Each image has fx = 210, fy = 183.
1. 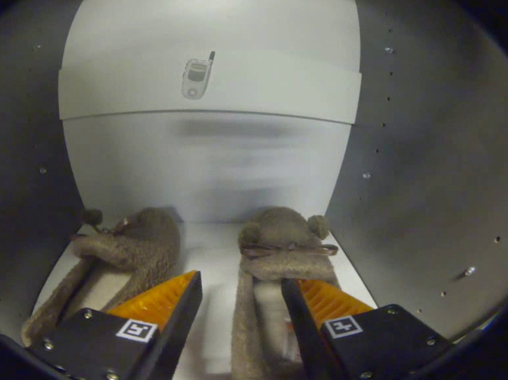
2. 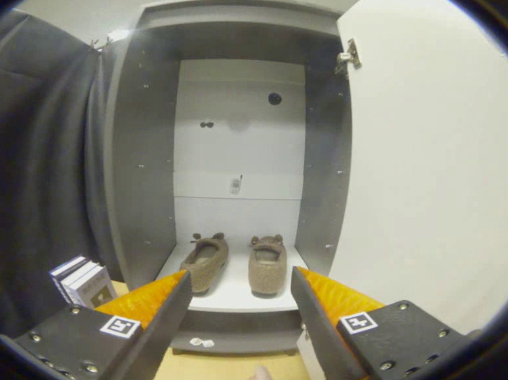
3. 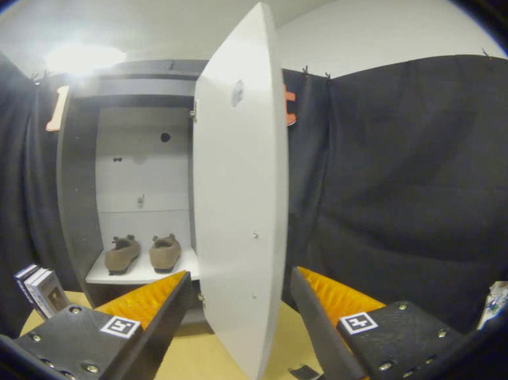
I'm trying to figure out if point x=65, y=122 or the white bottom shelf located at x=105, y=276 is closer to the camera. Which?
point x=65, y=122
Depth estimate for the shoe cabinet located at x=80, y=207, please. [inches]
approx. 17.7 inches
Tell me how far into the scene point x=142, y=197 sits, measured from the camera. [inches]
approx. 27.2 inches
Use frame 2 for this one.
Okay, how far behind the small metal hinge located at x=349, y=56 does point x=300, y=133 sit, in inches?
approx. 12.3 inches
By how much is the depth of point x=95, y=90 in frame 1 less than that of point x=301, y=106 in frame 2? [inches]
15.0 inches
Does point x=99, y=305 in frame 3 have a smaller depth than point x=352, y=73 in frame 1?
no
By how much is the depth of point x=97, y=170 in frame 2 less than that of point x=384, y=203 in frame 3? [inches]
5.3 inches
